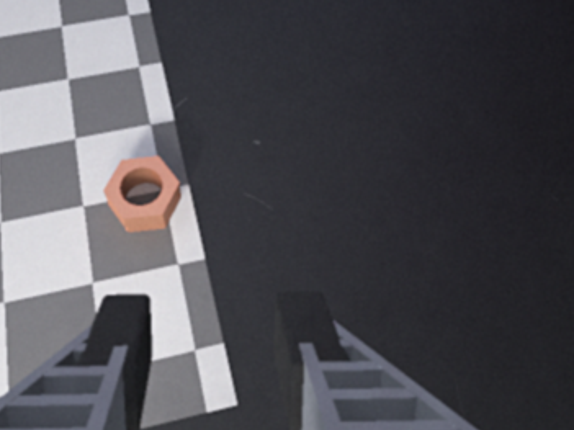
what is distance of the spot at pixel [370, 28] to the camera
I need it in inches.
13.6
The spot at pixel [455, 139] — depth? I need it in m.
0.317
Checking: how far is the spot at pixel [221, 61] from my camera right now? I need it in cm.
32.5
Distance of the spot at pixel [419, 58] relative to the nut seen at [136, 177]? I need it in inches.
7.1
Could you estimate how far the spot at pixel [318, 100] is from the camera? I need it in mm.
320
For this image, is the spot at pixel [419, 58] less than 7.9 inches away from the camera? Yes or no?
No
